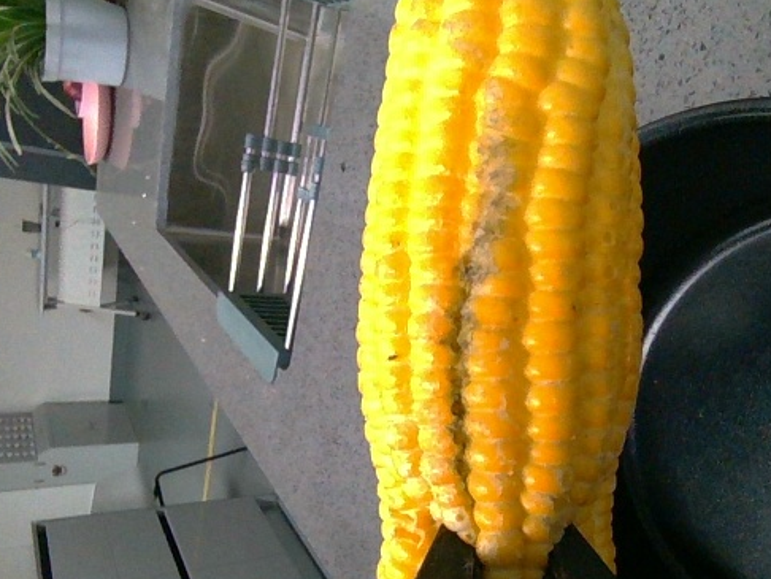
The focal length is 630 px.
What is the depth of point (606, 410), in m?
0.089
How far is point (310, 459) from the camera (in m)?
0.509
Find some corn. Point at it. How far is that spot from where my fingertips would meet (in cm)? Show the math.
Where the fingertips would meet: at (483, 517), depth ≈ 10.0 cm
Corn: at (498, 335), depth ≈ 8.3 cm
Forward = object depth - fingertip depth = 8.3 - 10.0 = -1.7 cm
Right of the fingertips ≈ 0.1 cm
Down from the fingertips ≈ -2.8 cm
Total distance = sqrt(forward^2 + right^2 + down^2) = sqrt((-1.7)^2 + 0.1^2 + (-2.8)^2) = 3.3 cm
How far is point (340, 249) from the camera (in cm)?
47.1
